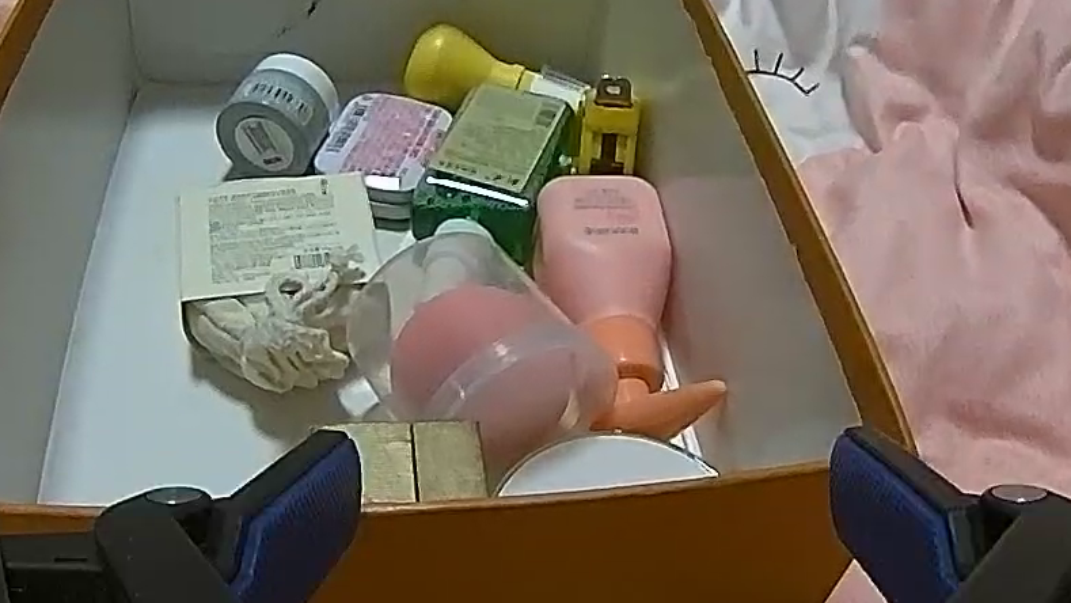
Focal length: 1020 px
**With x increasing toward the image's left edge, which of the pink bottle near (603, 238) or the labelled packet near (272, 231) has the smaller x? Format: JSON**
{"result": "the pink bottle"}

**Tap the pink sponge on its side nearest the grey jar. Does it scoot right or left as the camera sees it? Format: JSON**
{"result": "right"}

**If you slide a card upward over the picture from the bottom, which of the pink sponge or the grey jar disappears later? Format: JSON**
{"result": "the grey jar"}

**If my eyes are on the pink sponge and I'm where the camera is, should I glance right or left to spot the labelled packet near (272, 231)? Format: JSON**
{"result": "left"}

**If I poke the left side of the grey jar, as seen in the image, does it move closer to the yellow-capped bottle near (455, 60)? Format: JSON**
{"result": "yes"}

